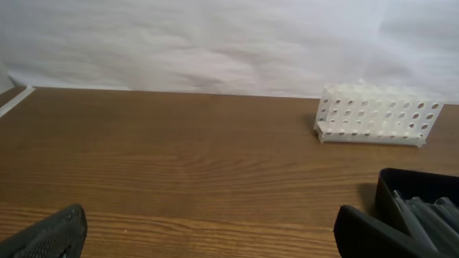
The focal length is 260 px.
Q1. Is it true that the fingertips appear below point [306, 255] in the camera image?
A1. No.

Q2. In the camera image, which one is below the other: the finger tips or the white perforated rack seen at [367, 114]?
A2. In the camera image, the finger tips are below the white perforated rack seen at [367, 114].

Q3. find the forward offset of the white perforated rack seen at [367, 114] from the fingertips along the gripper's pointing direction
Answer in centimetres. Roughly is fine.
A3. Approximately 33 cm.

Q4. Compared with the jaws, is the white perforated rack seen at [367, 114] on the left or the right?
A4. Right, as far as I can tell.

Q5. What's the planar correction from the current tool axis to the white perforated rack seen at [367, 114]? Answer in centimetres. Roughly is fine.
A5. It's 26 cm right and 10 cm down.

